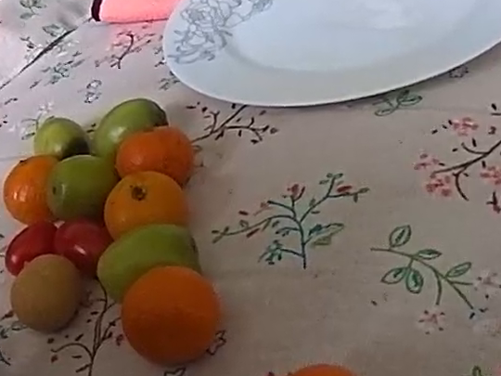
check: width of the orange at pixel column 171, row 309 < 0.84 inches? Return a boolean. Answer: False
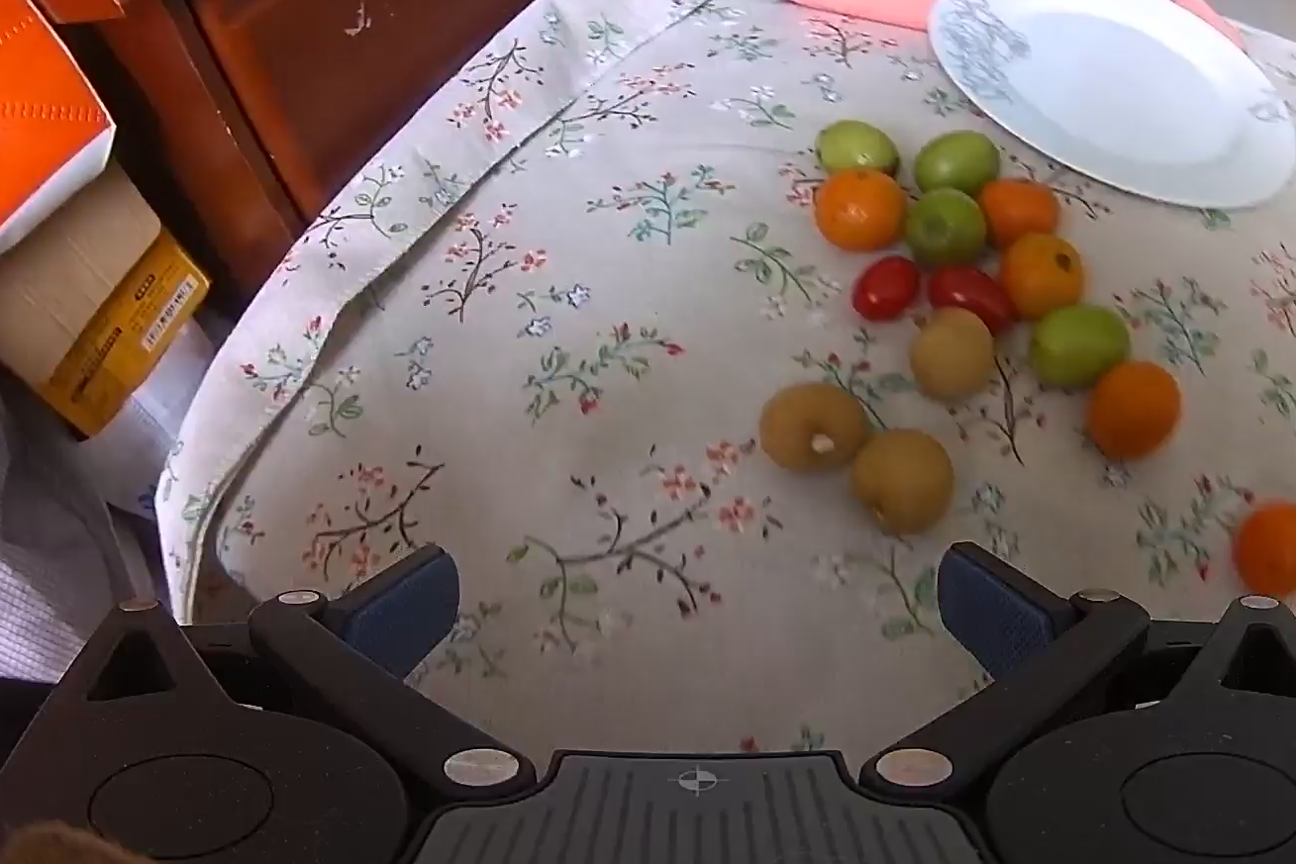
check: width of the brown fruit at pixel column 811, row 425 < 2 inches? Return a boolean. Answer: True
